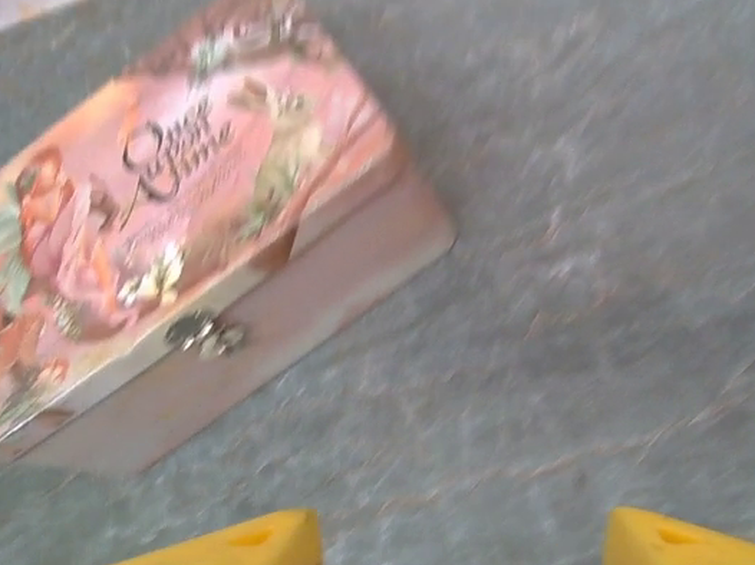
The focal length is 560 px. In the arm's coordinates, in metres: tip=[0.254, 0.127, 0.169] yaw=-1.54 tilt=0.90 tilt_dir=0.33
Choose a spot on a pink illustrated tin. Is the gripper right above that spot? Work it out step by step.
Pink illustrated tin: at (183, 227)
Going straight down, the gripper lands at: (595, 548)
Gap right in the picture ≈ -0.160 m
Gap up in the picture ≈ 0.135 m
Picture right, in the arm's axes = (cos(yaw), sin(yaw)) = (cos(-1.54), sin(-1.54)) = (0.031, -1.000)
Picture up, in the arm's axes = (-sin(yaw), cos(yaw)) = (1.000, 0.031)
Move = gap right × picture right + gap up × picture up = -0.160 × (0.031, -1.000) + 0.135 × (1.000, 0.031) = (0.130, 0.164) m
Target = tip + move = (0.254, 0.127) + (0.130, 0.164) = (0.384, 0.291) m
Distance to move = √(0.130² + 0.164²) = 0.209 m
Lined up (within 0.02 m)? 0.209 ≥ 0.02, so no
